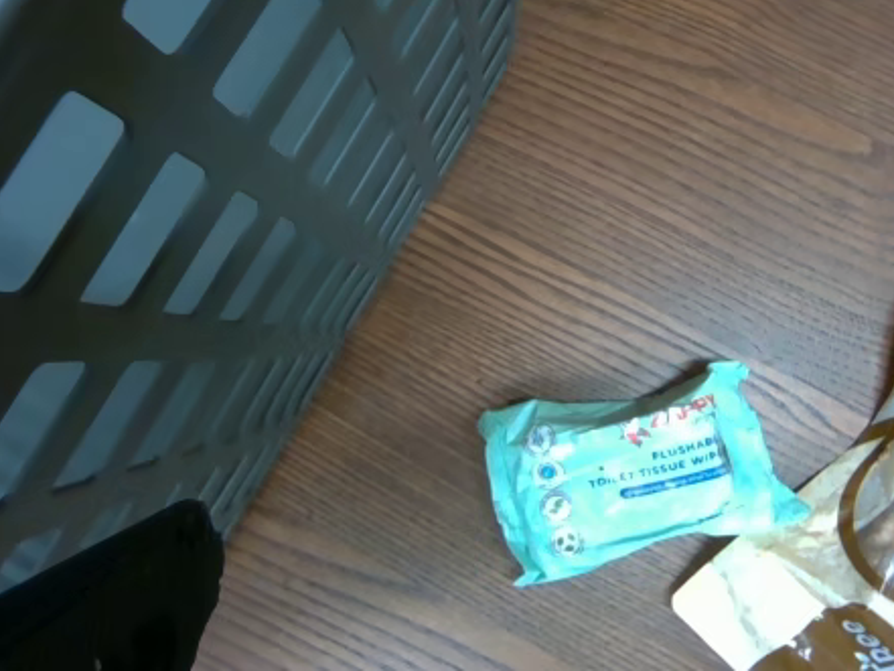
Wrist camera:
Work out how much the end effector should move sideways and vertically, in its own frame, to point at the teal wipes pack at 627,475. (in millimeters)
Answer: Shift 36 mm right and 111 mm down.
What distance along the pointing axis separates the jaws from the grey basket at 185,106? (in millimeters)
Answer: 43 mm or so.
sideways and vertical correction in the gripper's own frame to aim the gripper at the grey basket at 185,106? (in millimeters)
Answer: It's 59 mm left and 54 mm up.
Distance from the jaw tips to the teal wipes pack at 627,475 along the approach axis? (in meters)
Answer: 0.145 m more.
